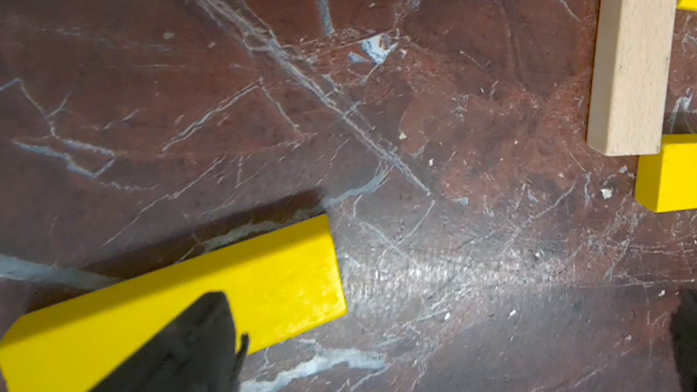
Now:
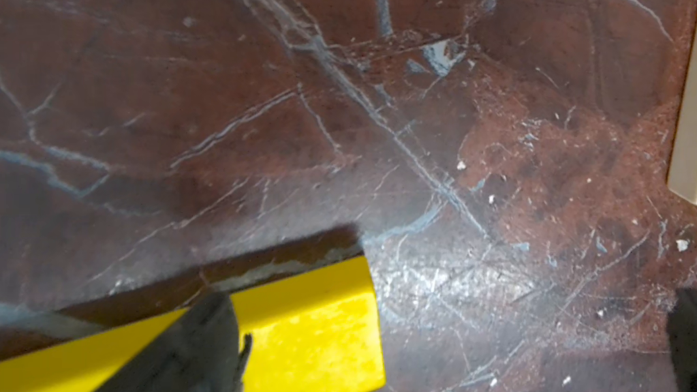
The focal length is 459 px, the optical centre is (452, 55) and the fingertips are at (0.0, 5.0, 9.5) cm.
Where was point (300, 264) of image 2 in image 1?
[272, 223]
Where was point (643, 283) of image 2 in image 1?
[574, 228]
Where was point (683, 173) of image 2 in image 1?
[597, 131]
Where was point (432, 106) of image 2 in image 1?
[373, 89]
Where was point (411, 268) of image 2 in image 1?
[367, 222]
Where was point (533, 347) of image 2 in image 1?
[480, 285]
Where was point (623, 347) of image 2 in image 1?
[561, 283]
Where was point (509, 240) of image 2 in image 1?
[450, 196]
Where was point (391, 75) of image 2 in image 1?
[336, 66]
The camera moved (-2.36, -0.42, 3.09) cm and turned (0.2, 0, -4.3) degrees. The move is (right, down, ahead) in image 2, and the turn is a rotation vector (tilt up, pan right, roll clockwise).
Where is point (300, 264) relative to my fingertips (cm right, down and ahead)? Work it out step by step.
In image 1: (272, 223)
Lens distortion: small
Corrected for the turn = (272, 223) rotated by (-0.2, 0, 4.3) degrees = (260, 211)
Parallax in y = 211 − 264 = -53 px
Pixels from centre = 211 − 55 = 156 px
Depth = (focal length × move down − pixels from centre × move ahead) / parallax = (459 × (-0.42) − 156 × 3.09) / (-53) = (-192.78 − 482.04) / (-53) = -674.82 / (-53) = 12.7 cm
Right of the camera ≈ -4.2 cm
Down from the camera ≈ 5.4 cm
From the fingertips = (right, down, depth) − fingertips = (-4.2, 5.4, 12.7) − (0.0, 5.0, 9.5) = (-4.2, 0.4, 3.2) cm
Would the fingertips close on that exact spot? no
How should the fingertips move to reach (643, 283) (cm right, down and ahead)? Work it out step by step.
In image 1: (574, 228)
Lens distortion: small
Corrected for the turn = (574, 228) rotated by (-0.2, 0, 4.3) degrees = (561, 239)
Parallax in x = 561 − 643 = -82 px
Pixels from centre = 561 − 452 = 109 px
Depth = (focal length × move right − pixels from centre × move ahead) / parallax = (459 × (-2.36) − 109 × 3.09) / (-82) = (-1083.24 − 336.81) / (-82) = -1420.05 / (-82) = 17.3 cm
Right of the camera ≈ 7.2 cm
Down from the camera ≈ 8.1 cm
From the fingertips = (right, down, depth) − fingertips = (7.2, 8.1, 17.3) − (0.0, 5.0, 9.5) = (7.2, 3.1, 7.8) cm
Would the fingertips close on that exact spot? no
